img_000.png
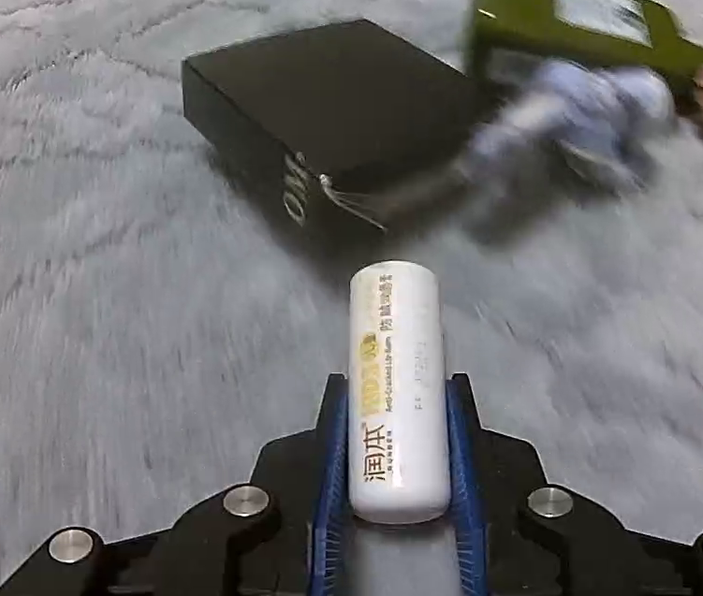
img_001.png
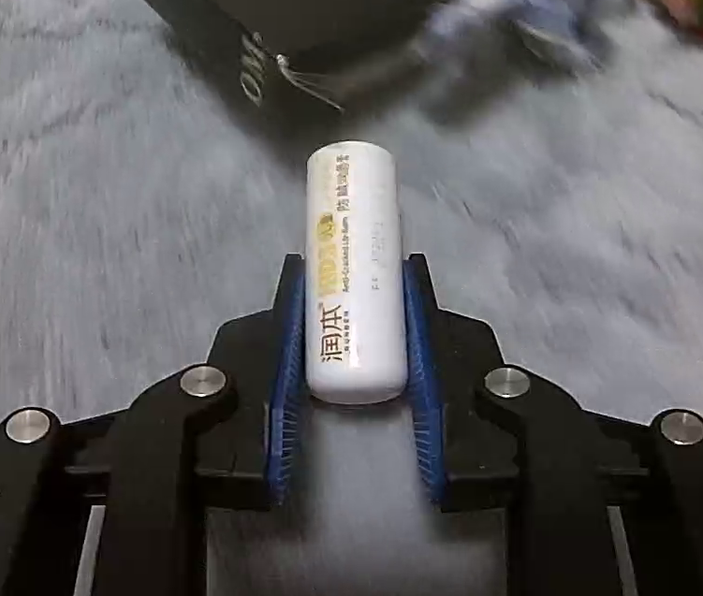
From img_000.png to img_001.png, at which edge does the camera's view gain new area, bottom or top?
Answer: Bottom
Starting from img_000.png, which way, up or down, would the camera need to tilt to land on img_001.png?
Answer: Down
